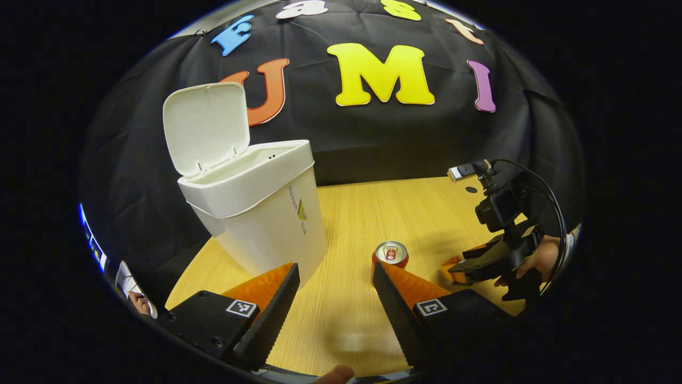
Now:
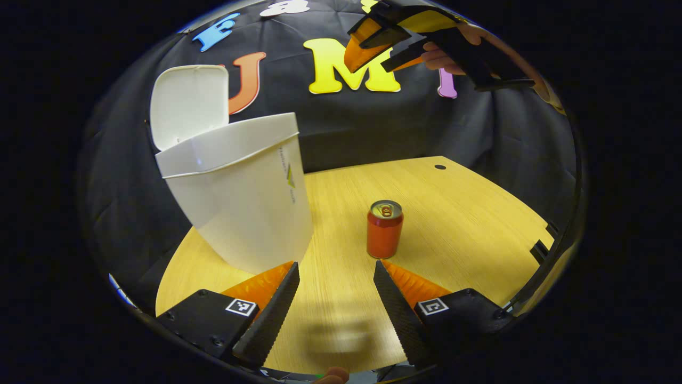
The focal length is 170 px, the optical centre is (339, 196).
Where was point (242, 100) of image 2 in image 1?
[268, 110]
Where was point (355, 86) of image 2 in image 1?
[384, 98]
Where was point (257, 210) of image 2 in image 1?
[266, 245]
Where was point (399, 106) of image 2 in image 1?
[432, 121]
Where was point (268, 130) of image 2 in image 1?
[276, 173]
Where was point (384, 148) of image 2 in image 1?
[415, 164]
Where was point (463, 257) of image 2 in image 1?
hidden
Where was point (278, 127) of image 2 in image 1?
[287, 168]
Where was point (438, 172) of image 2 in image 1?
[467, 195]
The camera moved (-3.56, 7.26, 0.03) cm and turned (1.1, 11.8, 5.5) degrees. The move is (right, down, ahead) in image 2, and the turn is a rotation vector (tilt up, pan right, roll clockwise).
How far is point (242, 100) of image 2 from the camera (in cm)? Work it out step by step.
Same point in image 1: (268, 110)
Lens distortion: too large to triangulate
Depth ~ 41.1 cm
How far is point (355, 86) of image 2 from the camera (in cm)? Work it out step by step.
Same point in image 1: (384, 98)
Lens distortion: too large to triangulate
Depth ~ 46.4 cm
